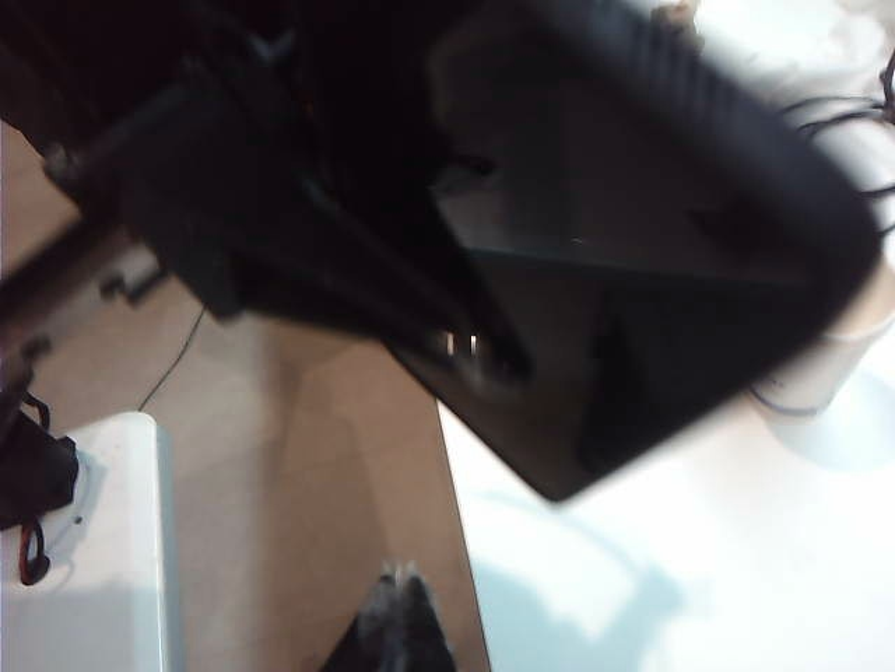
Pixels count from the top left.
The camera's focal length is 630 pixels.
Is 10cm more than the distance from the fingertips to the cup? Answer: nope
